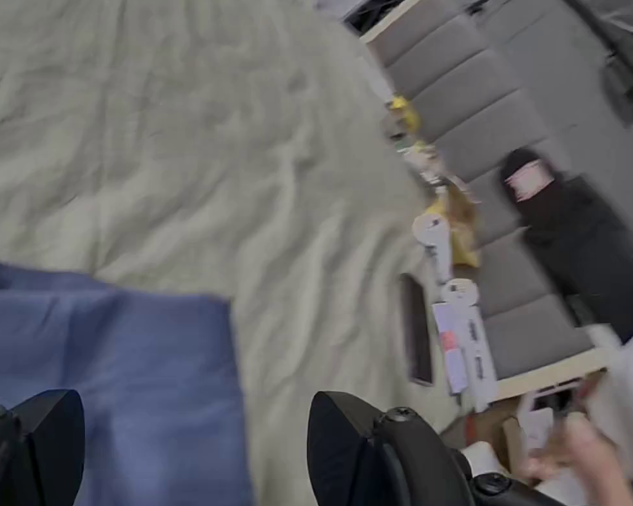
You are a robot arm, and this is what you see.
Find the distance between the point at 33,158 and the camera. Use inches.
7.1 in
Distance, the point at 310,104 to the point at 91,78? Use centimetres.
37.5 cm
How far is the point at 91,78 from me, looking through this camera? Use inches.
9.4 in
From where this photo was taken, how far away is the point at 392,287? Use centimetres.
54.5 cm
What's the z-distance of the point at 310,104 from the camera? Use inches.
22.0 in
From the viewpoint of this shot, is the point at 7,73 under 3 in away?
no
